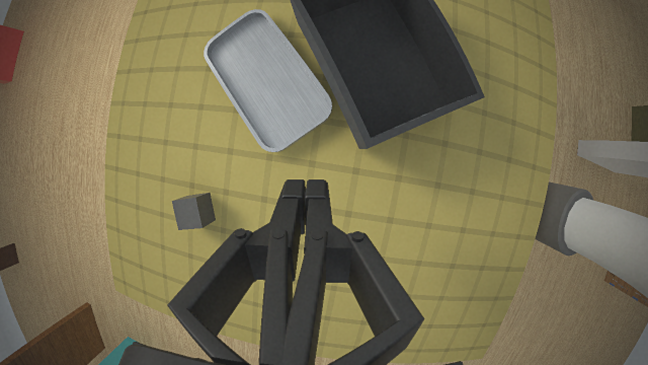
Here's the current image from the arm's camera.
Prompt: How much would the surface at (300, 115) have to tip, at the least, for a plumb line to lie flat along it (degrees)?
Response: 90 degrees

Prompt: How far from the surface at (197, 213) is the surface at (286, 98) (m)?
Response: 0.14 meters

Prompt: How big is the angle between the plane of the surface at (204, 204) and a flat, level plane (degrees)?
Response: 90 degrees

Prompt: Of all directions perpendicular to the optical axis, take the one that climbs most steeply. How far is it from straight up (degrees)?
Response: 82 degrees

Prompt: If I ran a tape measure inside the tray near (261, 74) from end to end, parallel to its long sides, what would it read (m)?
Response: 0.13 meters

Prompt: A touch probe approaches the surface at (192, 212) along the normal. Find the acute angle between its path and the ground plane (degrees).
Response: 89 degrees

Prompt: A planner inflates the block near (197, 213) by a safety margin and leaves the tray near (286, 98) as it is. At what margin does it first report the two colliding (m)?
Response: 0.08 meters

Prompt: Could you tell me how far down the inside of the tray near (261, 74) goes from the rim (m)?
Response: 0.01 meters

